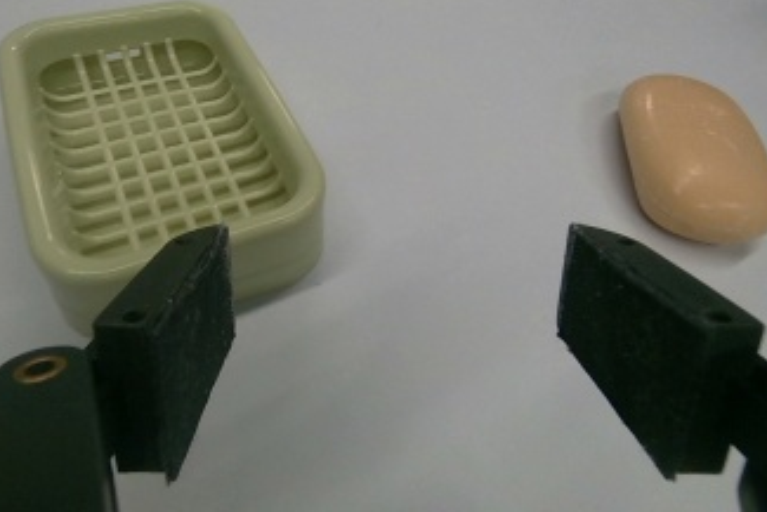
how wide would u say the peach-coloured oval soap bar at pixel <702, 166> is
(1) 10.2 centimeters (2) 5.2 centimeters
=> (2)
